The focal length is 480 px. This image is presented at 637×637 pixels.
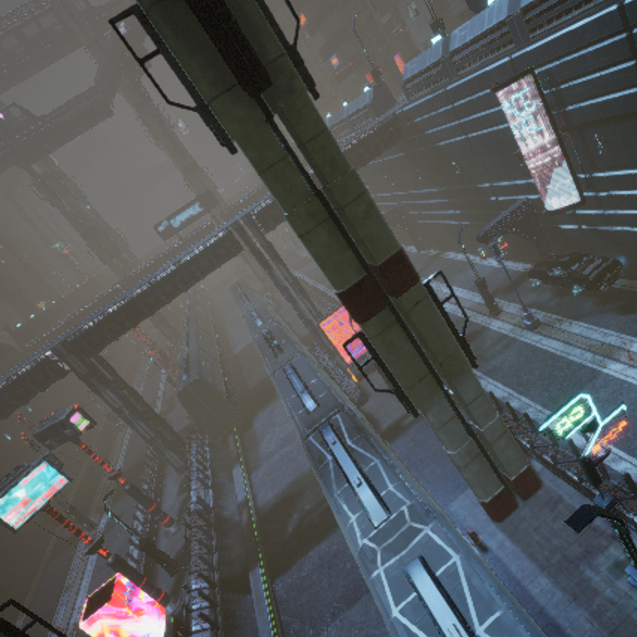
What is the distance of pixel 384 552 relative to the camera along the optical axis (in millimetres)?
13735

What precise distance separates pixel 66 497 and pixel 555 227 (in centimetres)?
4608

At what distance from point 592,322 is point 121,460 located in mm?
41126

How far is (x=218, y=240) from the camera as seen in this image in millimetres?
31851

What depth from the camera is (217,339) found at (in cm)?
5507

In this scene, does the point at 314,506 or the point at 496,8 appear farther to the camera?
the point at 314,506

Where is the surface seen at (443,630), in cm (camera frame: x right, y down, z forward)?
(262, 647, 944)

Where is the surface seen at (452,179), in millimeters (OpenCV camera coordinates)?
(9341, -9458, 32079)

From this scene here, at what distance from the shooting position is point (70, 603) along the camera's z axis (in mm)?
29598

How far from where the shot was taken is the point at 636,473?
46.5 ft

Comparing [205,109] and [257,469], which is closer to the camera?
[205,109]

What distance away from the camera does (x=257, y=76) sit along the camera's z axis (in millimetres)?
10719

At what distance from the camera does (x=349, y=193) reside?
1231 cm

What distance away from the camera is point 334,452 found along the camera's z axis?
16022mm

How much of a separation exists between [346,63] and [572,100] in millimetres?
44680

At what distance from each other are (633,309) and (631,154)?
6905mm

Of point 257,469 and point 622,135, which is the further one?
point 257,469

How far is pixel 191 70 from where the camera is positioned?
36.3 feet

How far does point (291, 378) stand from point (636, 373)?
15.1 m

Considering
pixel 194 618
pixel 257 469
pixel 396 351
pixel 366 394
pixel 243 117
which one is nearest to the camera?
pixel 243 117

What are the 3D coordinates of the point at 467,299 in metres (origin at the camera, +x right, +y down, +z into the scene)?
(10.12, -1.26, 31.03)

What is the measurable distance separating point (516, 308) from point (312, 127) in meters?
19.1

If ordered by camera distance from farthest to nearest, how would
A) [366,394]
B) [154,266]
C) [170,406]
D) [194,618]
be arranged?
[154,266]
[170,406]
[366,394]
[194,618]
